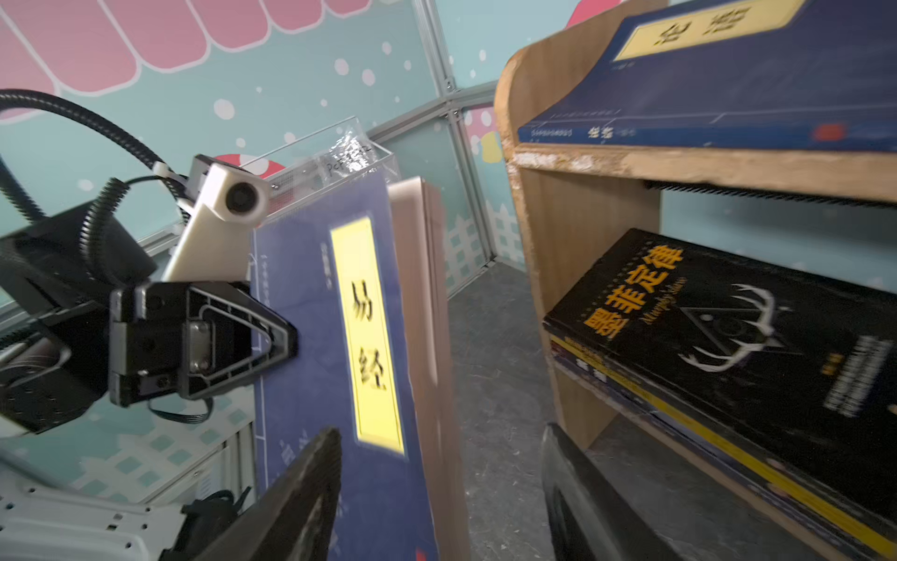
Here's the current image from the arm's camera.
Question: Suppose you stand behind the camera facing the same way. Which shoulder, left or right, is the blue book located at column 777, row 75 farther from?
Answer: left

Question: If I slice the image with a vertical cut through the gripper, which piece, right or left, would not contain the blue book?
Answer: left

